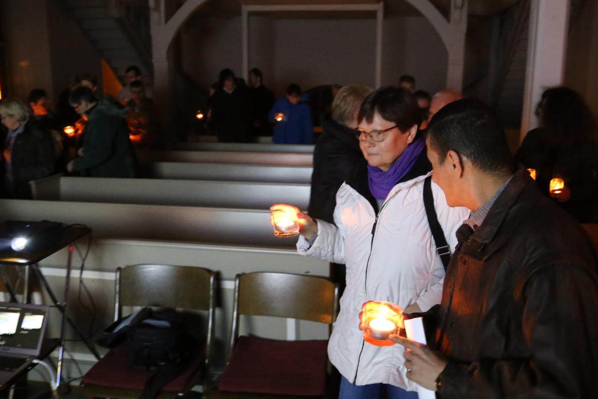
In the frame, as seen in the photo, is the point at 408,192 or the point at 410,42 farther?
the point at 410,42

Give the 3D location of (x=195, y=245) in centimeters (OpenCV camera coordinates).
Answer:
(-57, 26, 299)

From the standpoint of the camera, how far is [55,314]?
3301 millimetres

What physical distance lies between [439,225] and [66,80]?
10.2 meters

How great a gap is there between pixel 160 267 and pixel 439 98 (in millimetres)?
2007

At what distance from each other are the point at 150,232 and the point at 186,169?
148 centimetres

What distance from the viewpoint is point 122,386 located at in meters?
2.55

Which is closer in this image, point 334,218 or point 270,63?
point 334,218

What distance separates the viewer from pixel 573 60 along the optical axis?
8.83 metres

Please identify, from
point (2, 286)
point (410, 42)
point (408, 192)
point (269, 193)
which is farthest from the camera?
point (410, 42)

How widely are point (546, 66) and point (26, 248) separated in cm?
316

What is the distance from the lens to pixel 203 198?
4246 mm

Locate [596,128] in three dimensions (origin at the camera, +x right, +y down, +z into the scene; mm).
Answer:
(1639, -393, 2863)

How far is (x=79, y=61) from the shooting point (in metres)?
10.9

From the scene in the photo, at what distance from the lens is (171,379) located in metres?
2.57

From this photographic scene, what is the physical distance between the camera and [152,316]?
2.82 metres

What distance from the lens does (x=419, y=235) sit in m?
1.80

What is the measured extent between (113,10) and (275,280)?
8973 mm

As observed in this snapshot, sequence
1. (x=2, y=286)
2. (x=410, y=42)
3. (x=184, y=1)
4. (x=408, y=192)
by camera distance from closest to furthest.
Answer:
(x=408, y=192), (x=2, y=286), (x=184, y=1), (x=410, y=42)

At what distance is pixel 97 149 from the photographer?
4.39 metres

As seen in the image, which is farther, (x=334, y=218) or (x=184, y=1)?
(x=184, y=1)

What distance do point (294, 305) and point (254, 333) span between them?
370 mm

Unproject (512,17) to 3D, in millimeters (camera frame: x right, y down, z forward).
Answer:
(3893, -3325, 9557)
